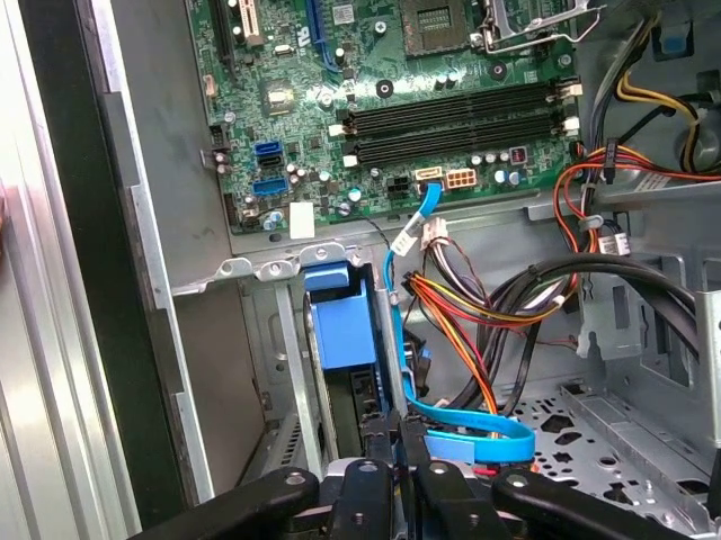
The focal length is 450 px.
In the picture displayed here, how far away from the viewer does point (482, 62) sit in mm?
301

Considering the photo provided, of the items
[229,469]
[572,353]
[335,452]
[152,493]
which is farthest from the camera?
[572,353]

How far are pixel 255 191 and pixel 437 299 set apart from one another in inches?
5.78

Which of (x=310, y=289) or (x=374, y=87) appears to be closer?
(x=310, y=289)

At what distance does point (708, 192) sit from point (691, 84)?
170 mm

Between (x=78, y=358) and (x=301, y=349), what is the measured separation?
0.258 metres

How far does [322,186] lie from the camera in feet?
1.024

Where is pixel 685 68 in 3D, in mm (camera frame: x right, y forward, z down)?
(228, 309, -145)

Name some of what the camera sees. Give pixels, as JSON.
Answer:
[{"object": "blue flat cable", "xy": [479, 444]}]

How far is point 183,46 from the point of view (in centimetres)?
29.0

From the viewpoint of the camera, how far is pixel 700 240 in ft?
0.693

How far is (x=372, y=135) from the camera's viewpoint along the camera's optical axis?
305 mm

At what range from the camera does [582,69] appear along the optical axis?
1.018ft

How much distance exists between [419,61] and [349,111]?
0.059m

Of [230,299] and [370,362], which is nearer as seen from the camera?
[370,362]

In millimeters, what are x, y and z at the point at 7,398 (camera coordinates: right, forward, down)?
(-279, 349, 98)

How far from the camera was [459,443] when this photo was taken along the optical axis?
6.68 inches

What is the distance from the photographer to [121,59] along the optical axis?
15.6 cm
